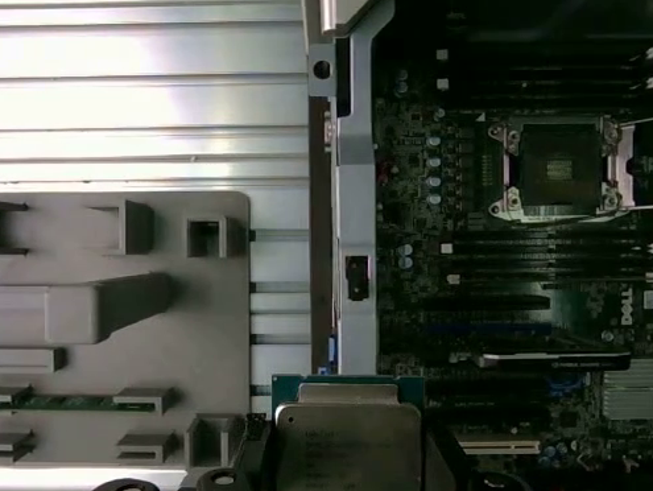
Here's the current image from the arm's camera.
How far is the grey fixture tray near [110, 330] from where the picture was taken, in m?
Approx. 0.269 m.

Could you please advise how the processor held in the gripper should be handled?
Hold it gently by its edges and avoid touching the contacts on its underside.

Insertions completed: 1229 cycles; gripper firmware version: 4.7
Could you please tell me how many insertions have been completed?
1229 cycles

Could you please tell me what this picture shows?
It shows a view from above of a gripper holding a metal-topped chip, with a grey fixture on a ridged metal surface to the left and a dark circuit board with a socket to the right.

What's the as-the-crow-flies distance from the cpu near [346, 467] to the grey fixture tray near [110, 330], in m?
Approx. 0.171 m.

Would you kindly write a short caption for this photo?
A robot gripper holds a processor between a grey fixture and an open computer's motherboard.

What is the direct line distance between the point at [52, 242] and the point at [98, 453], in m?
Approx. 0.166 m.

